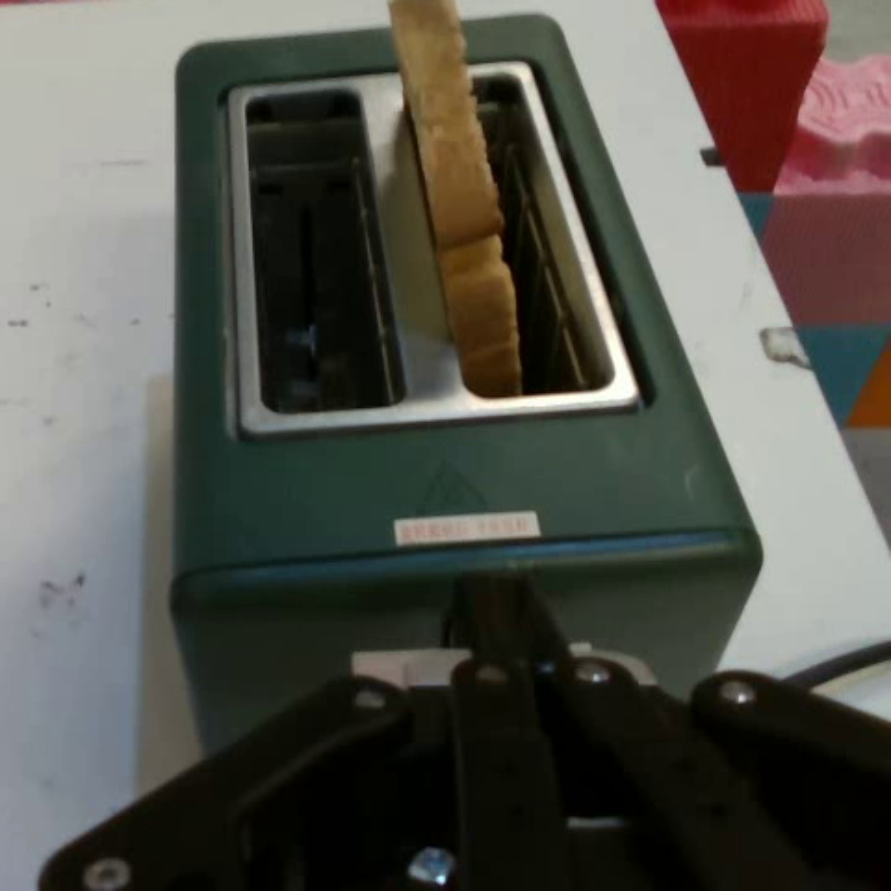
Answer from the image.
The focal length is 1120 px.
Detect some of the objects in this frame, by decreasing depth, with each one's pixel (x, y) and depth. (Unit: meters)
pink plastic object: [826, 236], 0.943 m
pink plastic object: [748, 65], 0.828 m
bread slice: [479, 292], 0.264 m
bread slice: [459, 184], 0.250 m
green toaster: [338, 470], 0.249 m
green plastic object: [288, 565], 0.236 m

